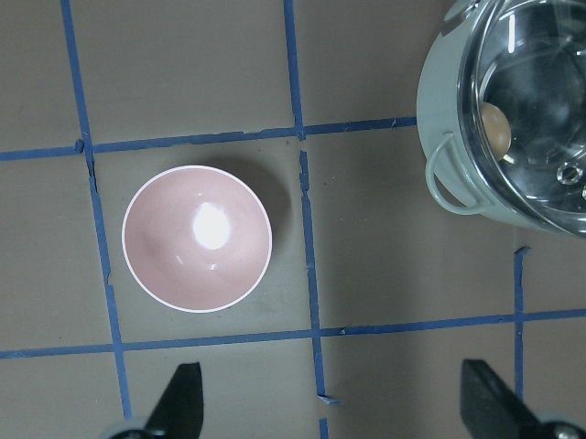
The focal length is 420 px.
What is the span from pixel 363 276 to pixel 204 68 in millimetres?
293

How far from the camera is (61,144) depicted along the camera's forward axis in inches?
18.74

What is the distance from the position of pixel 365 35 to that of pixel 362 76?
42 millimetres

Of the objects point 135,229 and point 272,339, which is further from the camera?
point 272,339

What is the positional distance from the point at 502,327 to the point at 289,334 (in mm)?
251

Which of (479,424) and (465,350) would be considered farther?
(465,350)

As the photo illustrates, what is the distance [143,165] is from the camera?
47.9 cm

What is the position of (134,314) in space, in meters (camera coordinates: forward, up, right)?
(0.506, -0.111, -0.192)

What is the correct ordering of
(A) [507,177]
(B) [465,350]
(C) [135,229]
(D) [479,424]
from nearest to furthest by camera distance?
(D) [479,424]
(A) [507,177]
(C) [135,229]
(B) [465,350]

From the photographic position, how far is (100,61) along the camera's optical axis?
462mm

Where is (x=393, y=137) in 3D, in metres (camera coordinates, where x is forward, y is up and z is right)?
(0.469, 0.092, 0.108)

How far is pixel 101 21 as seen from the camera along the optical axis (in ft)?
1.495

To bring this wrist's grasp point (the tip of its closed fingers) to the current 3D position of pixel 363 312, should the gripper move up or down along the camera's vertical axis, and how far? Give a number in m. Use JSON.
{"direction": "down", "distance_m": 0.050}

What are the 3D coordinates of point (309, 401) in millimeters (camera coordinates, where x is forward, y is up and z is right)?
(519, -220, 17)

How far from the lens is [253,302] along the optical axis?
50.1cm

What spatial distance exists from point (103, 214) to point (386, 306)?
13.60 inches

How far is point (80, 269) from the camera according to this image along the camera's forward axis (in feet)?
1.636

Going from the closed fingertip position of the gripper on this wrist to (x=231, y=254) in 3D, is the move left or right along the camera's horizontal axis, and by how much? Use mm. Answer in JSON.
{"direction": "left", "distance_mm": 85}

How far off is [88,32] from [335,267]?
0.375m

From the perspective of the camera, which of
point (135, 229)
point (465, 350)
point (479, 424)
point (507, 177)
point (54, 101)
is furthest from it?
point (465, 350)

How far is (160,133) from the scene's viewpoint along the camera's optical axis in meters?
0.473

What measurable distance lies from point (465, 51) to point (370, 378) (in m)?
0.373

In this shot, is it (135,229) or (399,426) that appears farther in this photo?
(399,426)

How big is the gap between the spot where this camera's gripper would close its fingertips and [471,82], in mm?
271

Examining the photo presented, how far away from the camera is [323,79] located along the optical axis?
461mm

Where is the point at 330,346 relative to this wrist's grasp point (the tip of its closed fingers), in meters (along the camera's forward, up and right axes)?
(0.348, -0.092, 0.030)

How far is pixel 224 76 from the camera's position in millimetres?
463
